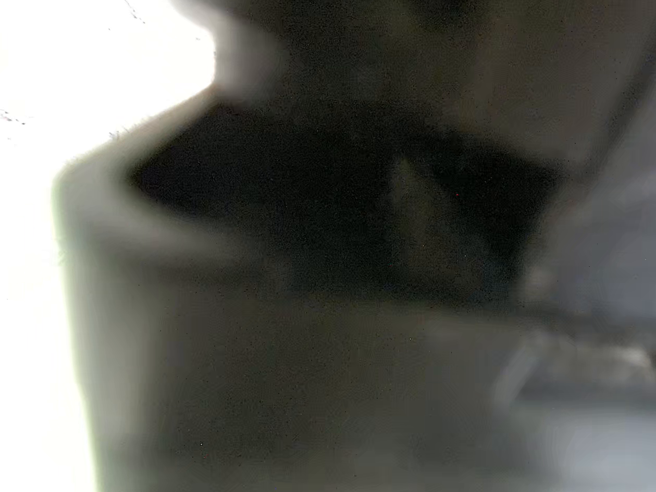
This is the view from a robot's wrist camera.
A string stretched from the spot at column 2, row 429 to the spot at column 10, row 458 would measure 3.4 cm.
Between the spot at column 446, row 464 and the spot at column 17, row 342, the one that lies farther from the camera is the spot at column 17, row 342.
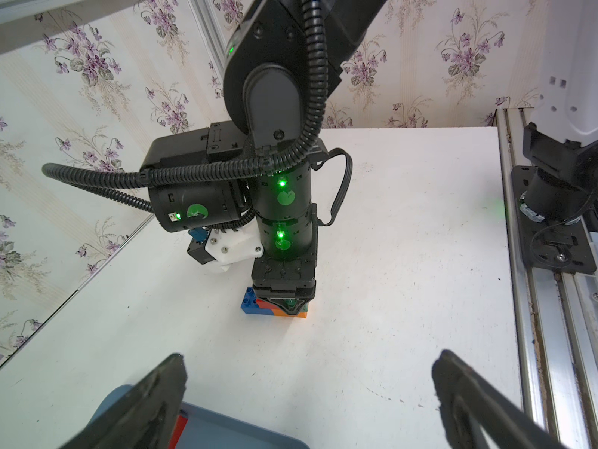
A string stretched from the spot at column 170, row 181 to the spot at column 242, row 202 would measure 5.1 cm.
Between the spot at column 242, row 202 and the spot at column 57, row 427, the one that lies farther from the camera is the spot at column 57, row 427.
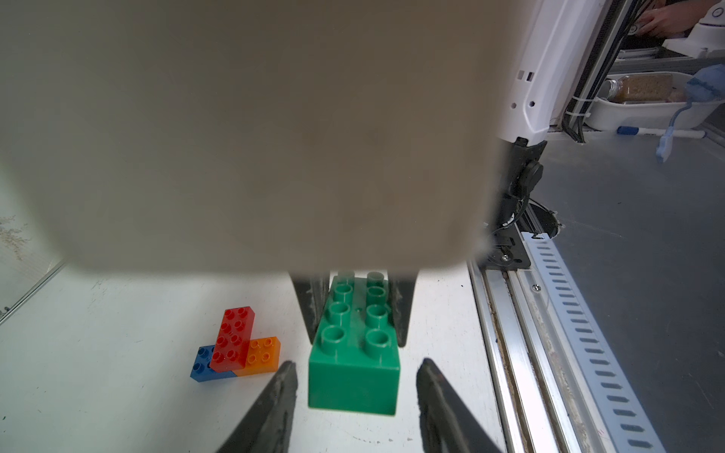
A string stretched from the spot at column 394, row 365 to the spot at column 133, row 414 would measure 36.9 cm.
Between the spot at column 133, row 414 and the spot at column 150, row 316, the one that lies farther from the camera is the spot at column 150, row 316.
